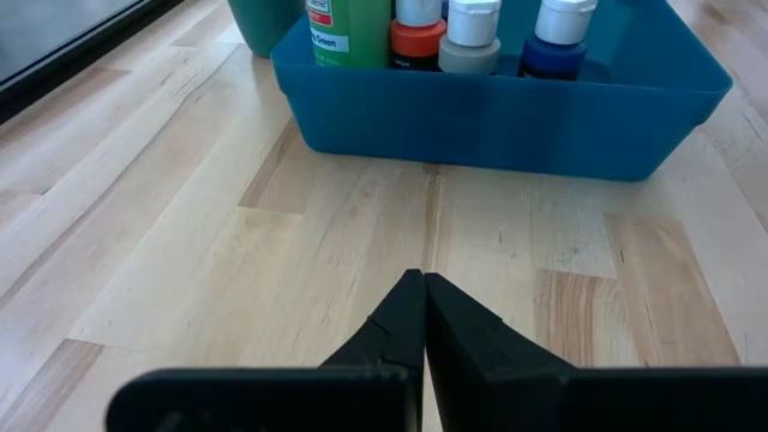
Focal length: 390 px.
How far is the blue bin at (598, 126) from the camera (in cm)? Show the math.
Physical size ≈ 23.7 cm
Edge pixels: (282, 90), (727, 90)
Size in the image = 727 − 282 = 445 px
Distance from the camera = focal length × physical size ÷ size in the image = 390 × 23.7 ÷ 445 = 20.8 cm
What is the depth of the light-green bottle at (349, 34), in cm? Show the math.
Physical size ≈ 4.4 cm
Edge pixels: (312, 34), (388, 34)
Size in the image = 388 − 312 = 76 px
Distance from the camera = focal length × physical size ÷ size in the image = 390 × 4.4 ÷ 76 = 22.6 cm
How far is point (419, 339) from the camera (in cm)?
6.9
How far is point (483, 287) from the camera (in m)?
0.199
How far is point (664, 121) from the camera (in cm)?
20.6
